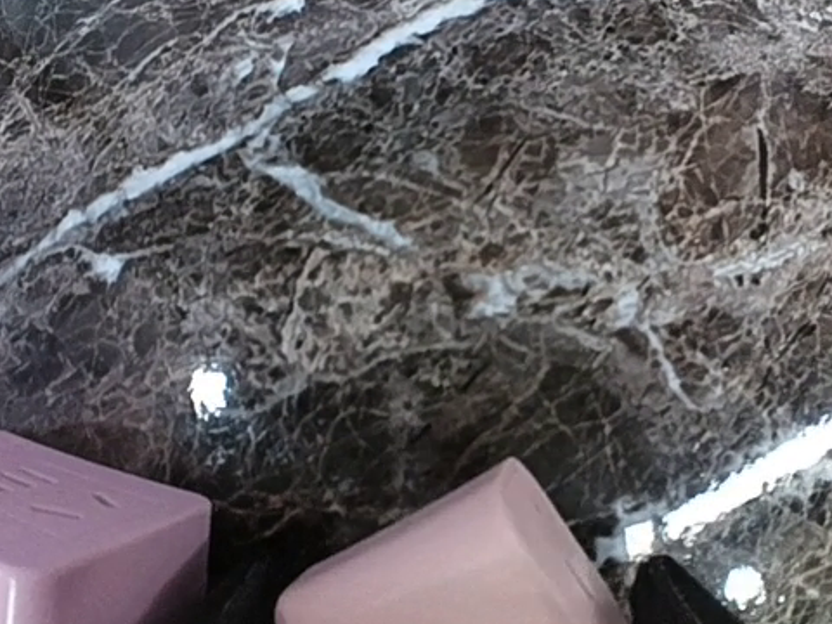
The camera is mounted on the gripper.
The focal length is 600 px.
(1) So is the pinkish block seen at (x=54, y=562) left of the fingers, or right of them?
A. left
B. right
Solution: A
